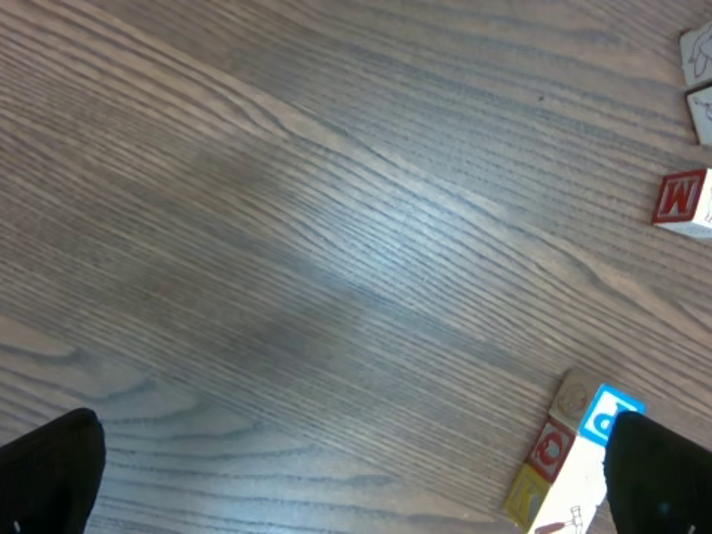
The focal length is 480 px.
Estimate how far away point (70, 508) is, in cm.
8.1
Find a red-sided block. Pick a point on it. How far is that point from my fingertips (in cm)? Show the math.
Where the fingertips would meet: at (342, 439), depth: about 9.5 cm
Red-sided block: at (680, 192), depth: about 26.5 cm
Ahead = object depth - fingertip depth = 26.5 - 9.5 = 17.0 cm
Right of the fingertips: about 18.5 cm
Down from the fingertips: about -7.6 cm
Distance = sqrt(ahead^2 + right^2 + down^2) = sqrt(17.0^2 + 18.5^2 + (-7.6)^2) = 26.2 cm
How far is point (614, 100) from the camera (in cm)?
27.6
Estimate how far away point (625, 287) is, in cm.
28.2
